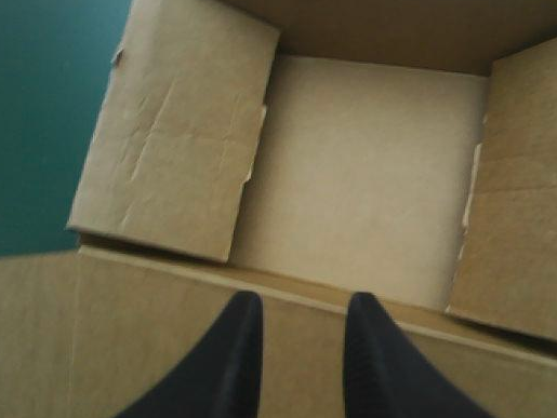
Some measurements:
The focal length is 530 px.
### Which is farther away in this picture, the surface at (369, 177) or the surface at (52, 179)?
the surface at (52, 179)

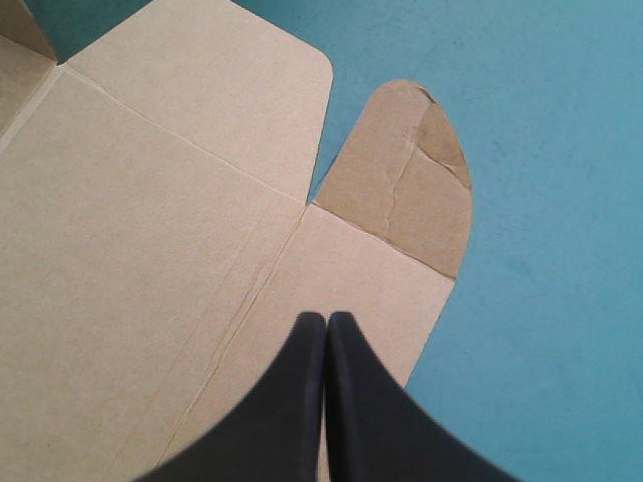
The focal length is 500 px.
### Which is farther away in this picture, the surface at (97, 79) or the surface at (94, 425)?
the surface at (97, 79)

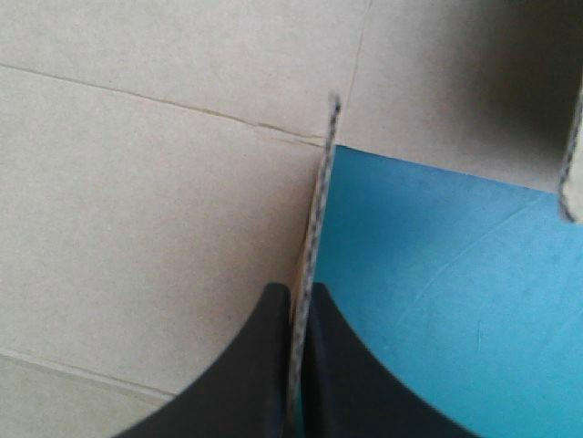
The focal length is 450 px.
### Which is farther away in this picture, the surface at (123, 159) or the surface at (550, 33)?
the surface at (123, 159)

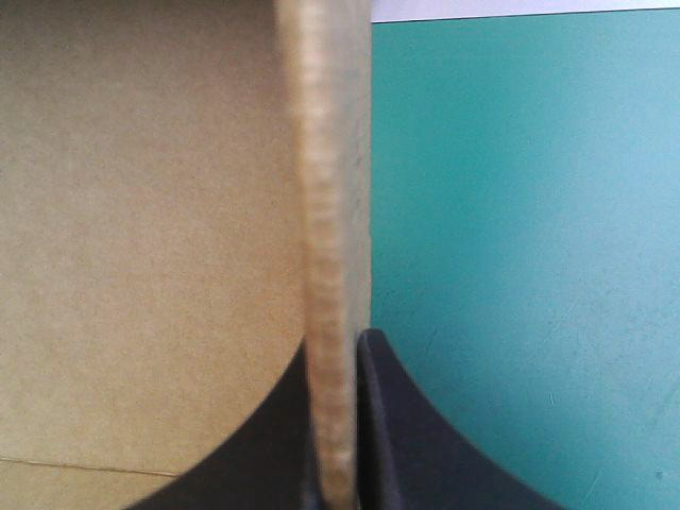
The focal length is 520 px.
### Which is farther away in this picture, the surface at (169, 349) or the surface at (442, 338)?
the surface at (442, 338)

